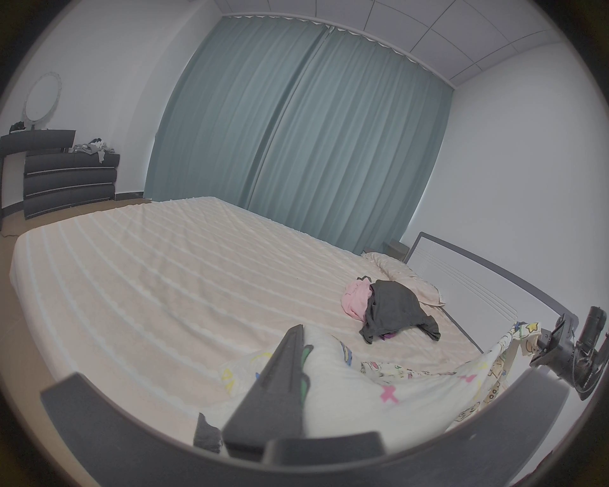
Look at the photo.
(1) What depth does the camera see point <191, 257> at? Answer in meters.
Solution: 0.482 m
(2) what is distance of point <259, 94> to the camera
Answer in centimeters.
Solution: 129.7 cm
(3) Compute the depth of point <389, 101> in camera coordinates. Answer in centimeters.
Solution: 128.4 cm
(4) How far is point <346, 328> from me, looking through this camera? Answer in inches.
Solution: 18.5 in
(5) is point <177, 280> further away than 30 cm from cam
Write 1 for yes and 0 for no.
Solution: 1
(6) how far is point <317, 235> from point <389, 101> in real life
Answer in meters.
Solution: 1.677 m
